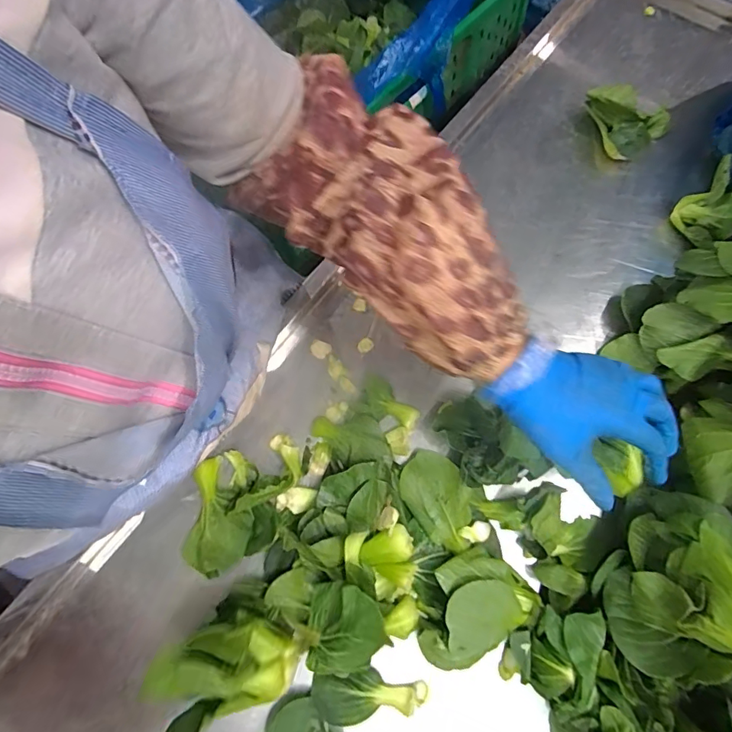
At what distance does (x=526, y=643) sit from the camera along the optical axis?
36.4cm

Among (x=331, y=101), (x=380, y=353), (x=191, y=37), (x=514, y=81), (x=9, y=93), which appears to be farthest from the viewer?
(x=514, y=81)

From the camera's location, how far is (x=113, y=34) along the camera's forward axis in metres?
0.198

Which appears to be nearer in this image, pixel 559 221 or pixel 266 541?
pixel 266 541

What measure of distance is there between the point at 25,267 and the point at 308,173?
0.482ft

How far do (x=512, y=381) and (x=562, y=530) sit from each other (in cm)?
18.7

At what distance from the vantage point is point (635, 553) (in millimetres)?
355

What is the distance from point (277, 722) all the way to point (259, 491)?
6.52 inches

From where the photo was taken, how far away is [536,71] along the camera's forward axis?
57.4cm

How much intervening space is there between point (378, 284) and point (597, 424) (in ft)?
0.569

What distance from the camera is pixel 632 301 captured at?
1.461 feet

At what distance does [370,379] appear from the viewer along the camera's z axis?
461mm

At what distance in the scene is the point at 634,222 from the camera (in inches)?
19.67

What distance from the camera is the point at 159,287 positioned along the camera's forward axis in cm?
22.7

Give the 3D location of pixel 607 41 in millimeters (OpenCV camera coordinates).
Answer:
(345, -464, 596)

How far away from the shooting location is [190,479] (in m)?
0.454

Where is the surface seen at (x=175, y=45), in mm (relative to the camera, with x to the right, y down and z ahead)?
(-85, -146, 209)

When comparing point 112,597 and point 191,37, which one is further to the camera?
point 112,597

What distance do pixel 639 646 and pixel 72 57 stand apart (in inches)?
18.25

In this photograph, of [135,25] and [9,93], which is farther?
[135,25]

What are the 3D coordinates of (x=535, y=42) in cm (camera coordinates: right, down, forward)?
(22.8, -43.3, 56.7)

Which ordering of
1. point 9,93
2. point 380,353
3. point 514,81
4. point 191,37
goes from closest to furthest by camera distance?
point 9,93 < point 191,37 < point 380,353 < point 514,81

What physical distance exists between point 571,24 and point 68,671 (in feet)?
3.019
